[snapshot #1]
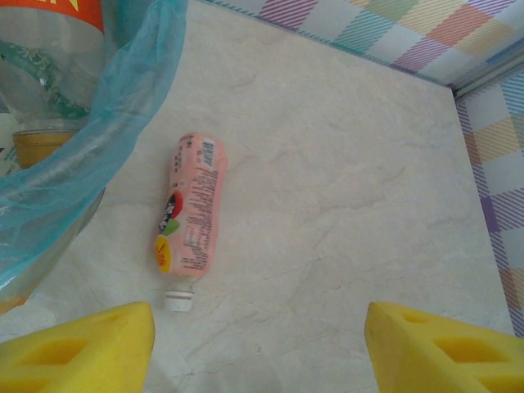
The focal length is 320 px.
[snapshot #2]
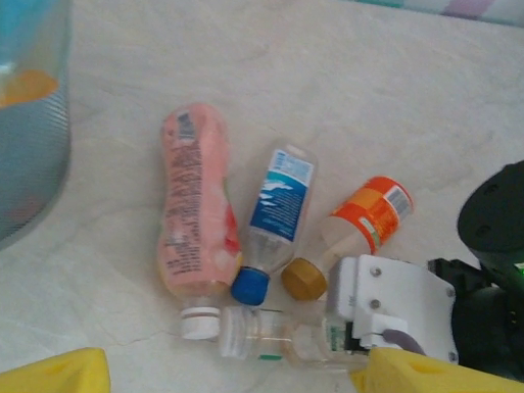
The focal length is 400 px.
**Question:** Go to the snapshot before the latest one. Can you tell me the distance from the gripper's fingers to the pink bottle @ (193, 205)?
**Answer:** 10.8 inches.

